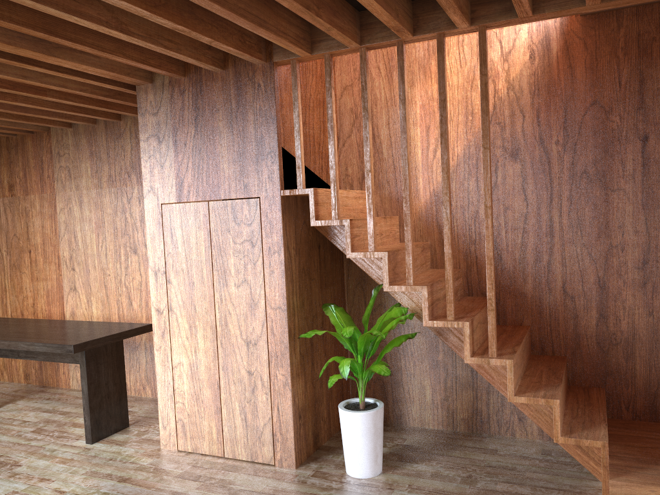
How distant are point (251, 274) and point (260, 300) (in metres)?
0.16

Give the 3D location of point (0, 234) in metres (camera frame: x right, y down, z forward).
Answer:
(-3.19, -0.16, 5.37)

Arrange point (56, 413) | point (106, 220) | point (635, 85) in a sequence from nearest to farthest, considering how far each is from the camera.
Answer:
1. point (635, 85)
2. point (56, 413)
3. point (106, 220)

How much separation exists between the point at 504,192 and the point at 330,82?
4.16 feet

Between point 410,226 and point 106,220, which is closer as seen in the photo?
point 410,226

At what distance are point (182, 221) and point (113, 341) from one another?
1033 millimetres

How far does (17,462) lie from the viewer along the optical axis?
11.7ft

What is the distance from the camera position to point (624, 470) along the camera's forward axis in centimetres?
268

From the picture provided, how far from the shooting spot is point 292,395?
3.25m

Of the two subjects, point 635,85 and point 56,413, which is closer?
point 635,85

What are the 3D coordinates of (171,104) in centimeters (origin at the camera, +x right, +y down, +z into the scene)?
(-101, -88, 343)

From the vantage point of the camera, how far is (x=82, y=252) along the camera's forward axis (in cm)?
496

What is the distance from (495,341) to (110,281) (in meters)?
3.41

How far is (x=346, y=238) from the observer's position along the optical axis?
3034 mm

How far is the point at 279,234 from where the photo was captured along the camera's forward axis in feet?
10.5

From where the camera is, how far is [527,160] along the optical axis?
342 cm

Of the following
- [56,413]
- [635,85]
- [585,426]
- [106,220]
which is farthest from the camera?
[106,220]

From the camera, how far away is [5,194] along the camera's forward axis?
17.4ft

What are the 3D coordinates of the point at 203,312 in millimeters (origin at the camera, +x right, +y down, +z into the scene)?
(-822, 375, 3452)

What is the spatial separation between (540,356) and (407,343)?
2.76 feet

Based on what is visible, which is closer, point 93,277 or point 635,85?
point 635,85

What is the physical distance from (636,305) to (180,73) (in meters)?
2.94

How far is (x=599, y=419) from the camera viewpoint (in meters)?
2.86
